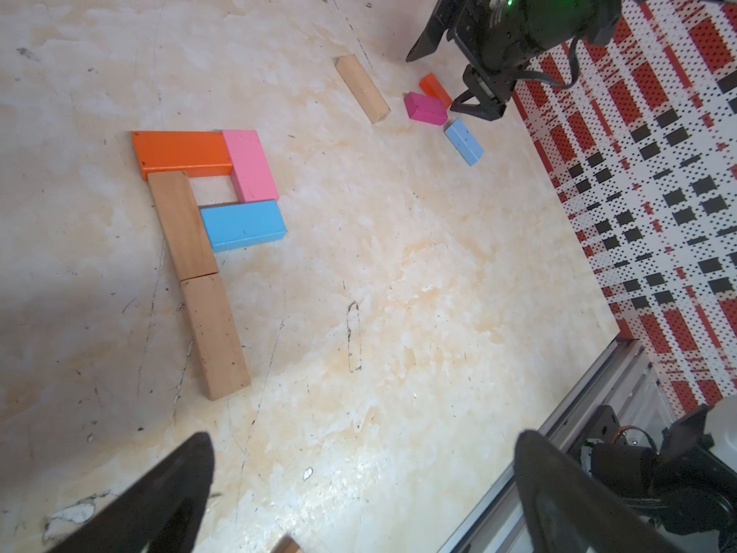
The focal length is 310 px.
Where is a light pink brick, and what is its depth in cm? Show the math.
Location: (251, 165)
Edges: (236, 130), (260, 201)
Apparent span = √((260 − 236)² + (201 − 130)²) = 75 px
True span ≈ 6.1 cm
Distance = focal length × true span / apparent span = 310 × 6.1 / 75 = 25.2 cm
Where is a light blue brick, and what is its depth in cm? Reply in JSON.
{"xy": [242, 224], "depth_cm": 23.4}
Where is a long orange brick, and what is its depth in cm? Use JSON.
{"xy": [181, 153], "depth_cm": 22.6}
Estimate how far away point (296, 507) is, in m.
0.210
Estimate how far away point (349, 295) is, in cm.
28.1
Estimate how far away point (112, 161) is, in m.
0.215
